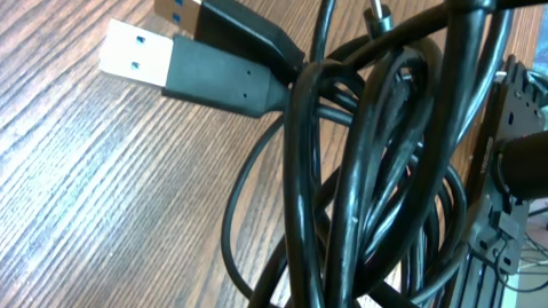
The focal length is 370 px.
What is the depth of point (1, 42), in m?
0.210
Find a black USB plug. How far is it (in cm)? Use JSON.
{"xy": [206, 77], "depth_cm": 9.0}
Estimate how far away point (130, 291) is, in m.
0.221
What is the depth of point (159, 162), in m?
0.241
